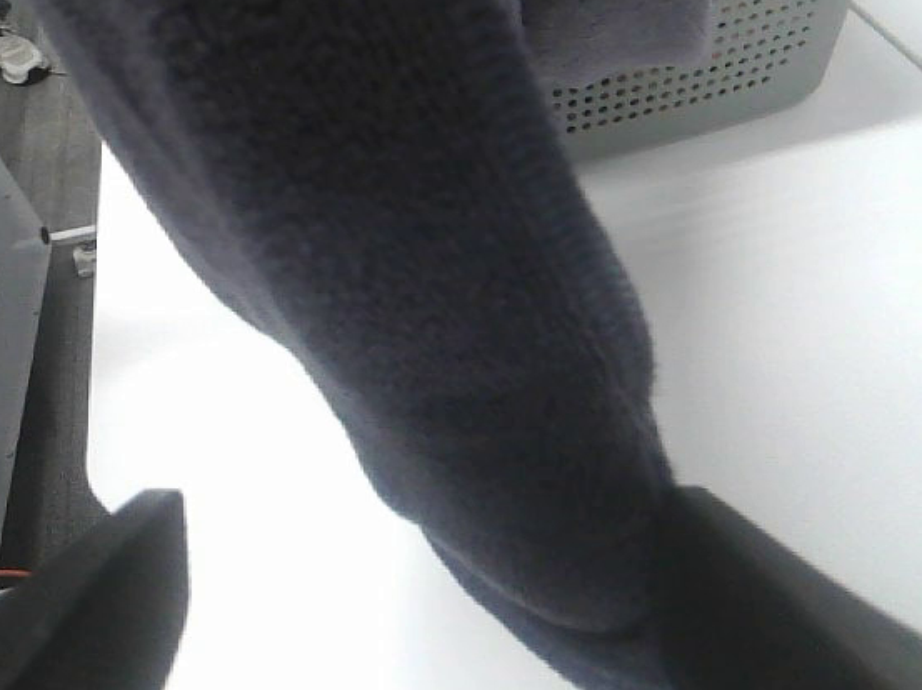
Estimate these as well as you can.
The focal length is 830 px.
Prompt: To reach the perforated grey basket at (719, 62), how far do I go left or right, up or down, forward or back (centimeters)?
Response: It's 18.4 centimetres to the right, 4.4 centimetres up and 40.8 centimetres forward.

